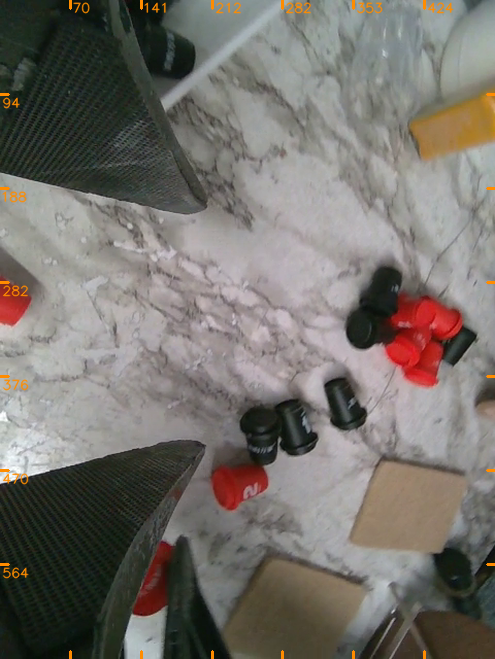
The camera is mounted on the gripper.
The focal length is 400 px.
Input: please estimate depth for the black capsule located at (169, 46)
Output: In camera coordinates, the black capsule located at (169, 46) has a depth of 25.9 cm.
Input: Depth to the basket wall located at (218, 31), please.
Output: The basket wall located at (218, 31) appears at a camera distance of 29.4 cm.
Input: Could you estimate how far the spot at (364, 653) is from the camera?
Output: The camera sees the spot at (364, 653) at a depth of 47.4 cm.
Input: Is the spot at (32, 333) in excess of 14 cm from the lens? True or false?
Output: True.
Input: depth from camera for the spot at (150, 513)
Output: The distance between the camera and the spot at (150, 513) comes out to 9.1 cm.
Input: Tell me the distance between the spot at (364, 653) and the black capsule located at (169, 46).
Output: As the crow flies, the spot at (364, 653) to the black capsule located at (169, 46) is 63.7 cm.
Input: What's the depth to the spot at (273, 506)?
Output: The camera is separated from the spot at (273, 506) by 39.1 cm.
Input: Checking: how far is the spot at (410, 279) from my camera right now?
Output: Seen from the camera, the spot at (410, 279) lies at a depth of 41.6 cm.
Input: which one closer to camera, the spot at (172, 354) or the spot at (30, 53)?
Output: Comparing the spot at (172, 354) with the spot at (30, 53), the nearer to the camera is the spot at (30, 53).
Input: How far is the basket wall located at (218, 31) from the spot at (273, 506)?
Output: A straight line from the basket wall located at (218, 31) to the spot at (273, 506) would be 40.6 cm long.
